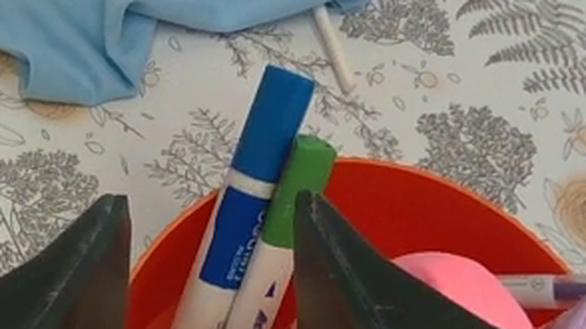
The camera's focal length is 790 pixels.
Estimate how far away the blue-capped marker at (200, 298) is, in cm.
22.1
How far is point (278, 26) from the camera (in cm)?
38.6
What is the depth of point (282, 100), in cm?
21.4
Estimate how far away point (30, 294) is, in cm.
9.5
